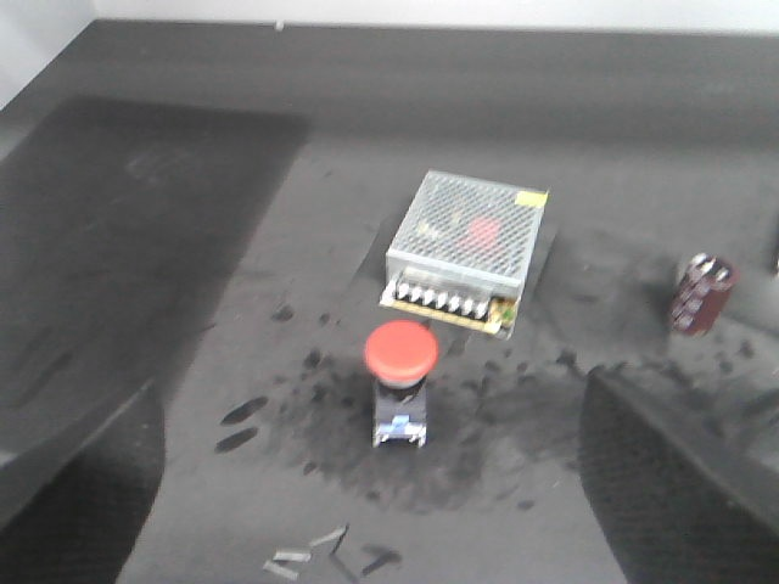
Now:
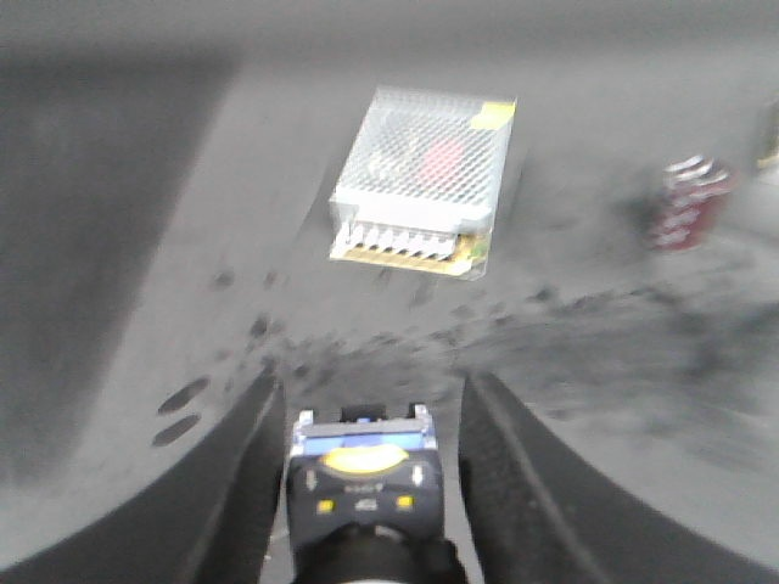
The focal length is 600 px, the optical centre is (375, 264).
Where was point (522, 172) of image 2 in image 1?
[552, 249]
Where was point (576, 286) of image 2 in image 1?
[593, 355]
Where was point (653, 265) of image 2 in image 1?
[663, 345]
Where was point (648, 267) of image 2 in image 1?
[658, 345]
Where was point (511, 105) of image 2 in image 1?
[544, 194]
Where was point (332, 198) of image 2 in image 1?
[388, 253]
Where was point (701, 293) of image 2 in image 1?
[704, 374]
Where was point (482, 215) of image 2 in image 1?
[513, 285]
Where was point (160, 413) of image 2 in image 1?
[223, 423]
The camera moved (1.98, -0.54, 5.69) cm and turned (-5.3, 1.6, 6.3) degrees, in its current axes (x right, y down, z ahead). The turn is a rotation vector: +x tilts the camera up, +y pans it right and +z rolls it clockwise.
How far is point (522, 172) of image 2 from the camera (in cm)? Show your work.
Same point in image 1: (552, 249)
Lens distortion: small
Without the rotation = (552, 249) rotated by (5.3, -1.6, -6.3) degrees = (530, 175)
Parallax in x = 530 − 522 = 8 px, too small to triangulate
Depth ≈ 44.7 cm
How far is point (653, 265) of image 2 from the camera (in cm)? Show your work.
Same point in image 1: (663, 345)
Lens distortion: small
Without the rotation = (663, 345) rotated by (5.3, -1.6, -6.3) degrees = (645, 258)
Parallax in x = 645 − 653 = -8 px, too small to triangulate
Depth ≈ 37.5 cm
